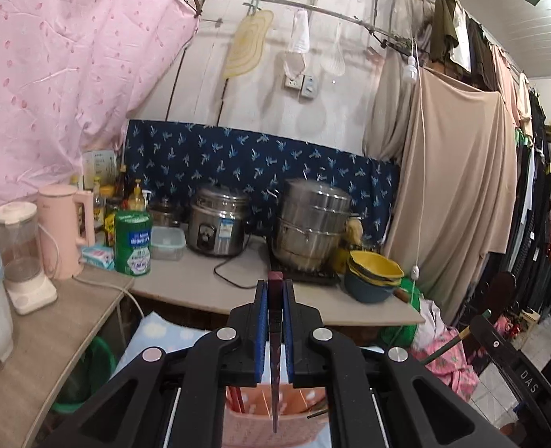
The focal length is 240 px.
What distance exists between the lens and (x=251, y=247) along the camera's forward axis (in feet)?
3.761

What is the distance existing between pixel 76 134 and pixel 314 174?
1.084m

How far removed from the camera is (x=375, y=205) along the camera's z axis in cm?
115.6

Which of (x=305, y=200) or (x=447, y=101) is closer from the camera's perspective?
(x=305, y=200)

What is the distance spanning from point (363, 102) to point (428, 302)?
1.149 m

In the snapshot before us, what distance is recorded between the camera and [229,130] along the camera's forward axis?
1.068 metres

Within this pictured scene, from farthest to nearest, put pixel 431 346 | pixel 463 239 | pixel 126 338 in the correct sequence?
pixel 463 239, pixel 431 346, pixel 126 338

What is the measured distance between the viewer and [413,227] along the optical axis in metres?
1.126

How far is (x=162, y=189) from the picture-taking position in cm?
114.1

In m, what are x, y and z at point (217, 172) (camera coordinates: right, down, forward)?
(-0.275, -0.246, 1.126)

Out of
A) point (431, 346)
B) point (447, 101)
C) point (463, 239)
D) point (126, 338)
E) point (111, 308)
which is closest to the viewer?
point (111, 308)

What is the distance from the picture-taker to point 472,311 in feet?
3.027

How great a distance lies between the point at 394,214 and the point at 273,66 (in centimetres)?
100.3

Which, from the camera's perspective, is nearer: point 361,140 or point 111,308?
point 111,308

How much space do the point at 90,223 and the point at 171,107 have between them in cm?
84.9

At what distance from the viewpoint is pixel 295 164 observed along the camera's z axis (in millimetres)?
1142

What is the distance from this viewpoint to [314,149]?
1.132 metres

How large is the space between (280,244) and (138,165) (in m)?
0.823

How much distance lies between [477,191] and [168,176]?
1648mm

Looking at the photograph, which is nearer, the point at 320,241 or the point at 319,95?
the point at 320,241

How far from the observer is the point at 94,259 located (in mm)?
606

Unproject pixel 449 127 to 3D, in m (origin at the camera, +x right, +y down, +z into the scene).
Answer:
(0.932, -0.514, 0.980)

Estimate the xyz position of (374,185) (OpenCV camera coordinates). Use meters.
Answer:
(0.504, -0.197, 1.157)
